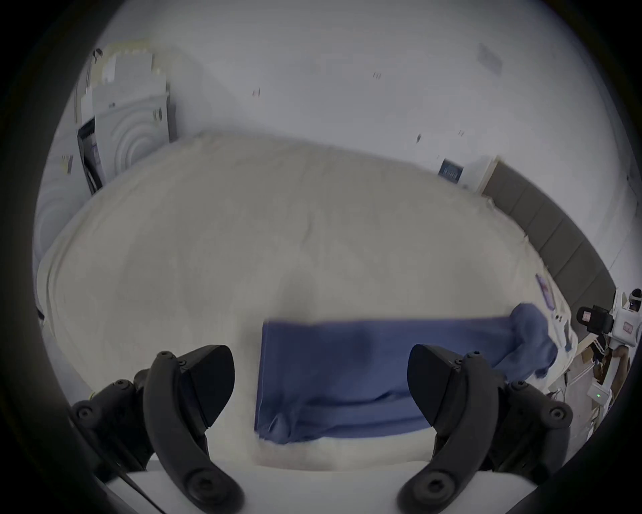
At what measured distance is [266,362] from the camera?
0.183 meters

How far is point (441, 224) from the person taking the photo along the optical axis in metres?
0.484

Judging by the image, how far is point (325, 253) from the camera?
0.315 meters

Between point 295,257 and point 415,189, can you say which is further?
point 415,189

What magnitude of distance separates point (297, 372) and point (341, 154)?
2.823 feet

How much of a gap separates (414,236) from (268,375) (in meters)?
0.401

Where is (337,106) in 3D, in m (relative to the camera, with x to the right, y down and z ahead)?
(0.086, -0.819, 0.818)

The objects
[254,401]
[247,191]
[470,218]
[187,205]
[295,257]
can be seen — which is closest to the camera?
[254,401]

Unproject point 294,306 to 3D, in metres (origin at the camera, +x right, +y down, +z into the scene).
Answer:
(-0.036, 0.064, 0.242)

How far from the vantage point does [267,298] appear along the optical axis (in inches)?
9.50

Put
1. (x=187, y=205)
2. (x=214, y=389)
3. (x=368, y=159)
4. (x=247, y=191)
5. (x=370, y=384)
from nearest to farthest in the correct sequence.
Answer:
(x=214, y=389) → (x=370, y=384) → (x=187, y=205) → (x=247, y=191) → (x=368, y=159)

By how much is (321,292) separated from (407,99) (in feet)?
3.741

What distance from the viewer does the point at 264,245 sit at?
305 mm

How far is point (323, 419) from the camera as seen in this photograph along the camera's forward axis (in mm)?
151

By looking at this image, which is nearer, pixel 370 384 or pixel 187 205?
pixel 370 384

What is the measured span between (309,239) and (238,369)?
23.3 centimetres

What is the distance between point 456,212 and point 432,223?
23.9 centimetres

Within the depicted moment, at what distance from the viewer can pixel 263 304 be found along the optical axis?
0.770 ft

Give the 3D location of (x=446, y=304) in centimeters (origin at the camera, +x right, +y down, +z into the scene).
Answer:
(22.4, 8.5, 28.6)

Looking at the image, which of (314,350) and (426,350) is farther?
(314,350)

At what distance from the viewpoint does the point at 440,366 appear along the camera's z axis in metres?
0.064

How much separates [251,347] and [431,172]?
1.303 m

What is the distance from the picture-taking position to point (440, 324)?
25.6 cm
